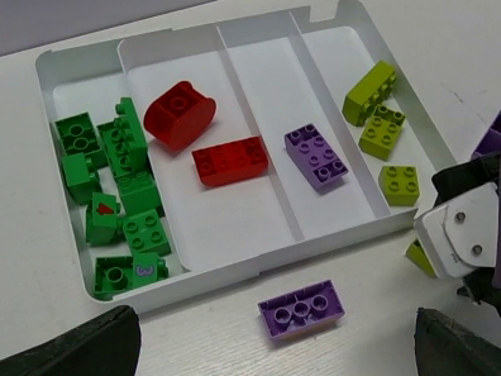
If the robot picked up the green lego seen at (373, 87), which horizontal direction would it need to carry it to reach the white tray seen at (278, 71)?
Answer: Left.
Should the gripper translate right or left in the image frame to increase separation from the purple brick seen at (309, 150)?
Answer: Left.
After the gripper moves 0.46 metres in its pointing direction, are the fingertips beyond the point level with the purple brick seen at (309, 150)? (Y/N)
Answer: Y.
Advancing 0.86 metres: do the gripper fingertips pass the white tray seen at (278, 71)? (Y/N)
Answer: Y.
